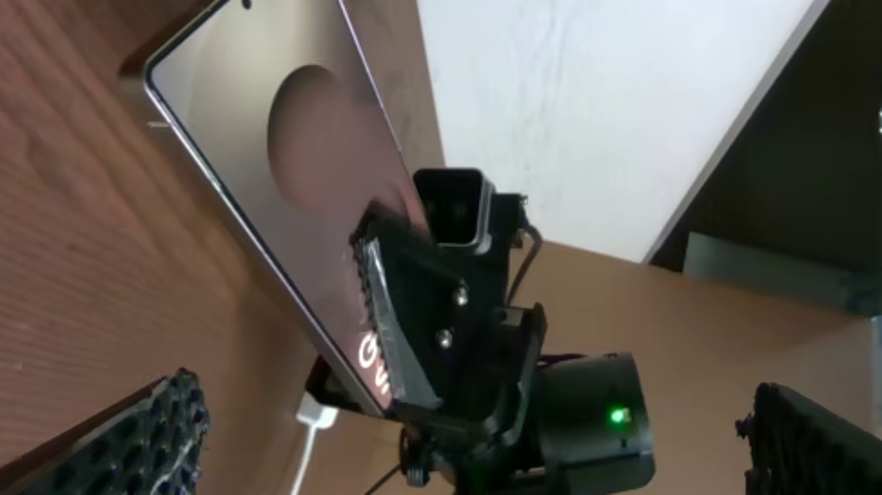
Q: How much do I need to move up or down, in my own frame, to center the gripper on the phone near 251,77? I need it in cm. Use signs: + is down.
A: -3.6
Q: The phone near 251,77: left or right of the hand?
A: left
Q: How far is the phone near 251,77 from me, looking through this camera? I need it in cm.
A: 15.0
